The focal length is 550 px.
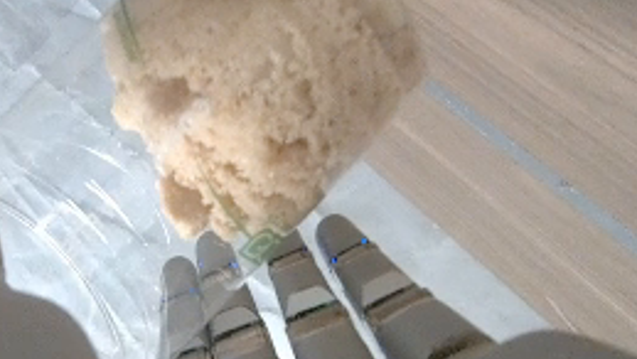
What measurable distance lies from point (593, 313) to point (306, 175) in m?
0.407

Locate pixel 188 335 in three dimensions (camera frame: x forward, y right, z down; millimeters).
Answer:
(118, -29, 32)

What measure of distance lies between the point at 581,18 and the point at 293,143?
150mm

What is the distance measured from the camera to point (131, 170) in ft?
0.394

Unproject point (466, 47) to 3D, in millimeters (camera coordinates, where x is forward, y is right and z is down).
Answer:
(310, 66, -56)

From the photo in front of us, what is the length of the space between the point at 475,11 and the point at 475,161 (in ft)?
0.488

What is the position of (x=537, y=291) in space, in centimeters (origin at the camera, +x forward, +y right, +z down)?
(53.2, 17.9, 9.3)

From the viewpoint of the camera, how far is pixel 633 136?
10.60 inches

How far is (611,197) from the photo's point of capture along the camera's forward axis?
1.045 feet

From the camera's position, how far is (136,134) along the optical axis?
0.122 metres

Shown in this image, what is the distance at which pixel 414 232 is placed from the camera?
24.32 inches

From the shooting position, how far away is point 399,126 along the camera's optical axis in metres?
0.474

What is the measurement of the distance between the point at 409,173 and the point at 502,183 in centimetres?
14.9

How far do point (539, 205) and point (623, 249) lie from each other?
0.053m

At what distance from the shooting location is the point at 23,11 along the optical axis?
77.4 centimetres

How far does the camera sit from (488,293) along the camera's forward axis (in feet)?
1.945

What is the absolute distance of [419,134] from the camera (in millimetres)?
452
